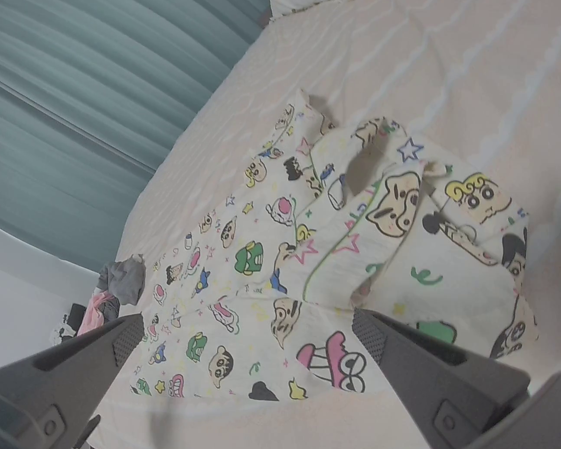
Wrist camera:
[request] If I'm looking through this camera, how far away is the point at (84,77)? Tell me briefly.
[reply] About 92.8cm.
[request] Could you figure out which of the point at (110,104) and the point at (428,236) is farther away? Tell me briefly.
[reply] The point at (110,104) is the more distant one.
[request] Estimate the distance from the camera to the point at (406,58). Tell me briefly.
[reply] Its depth is about 22.9cm.
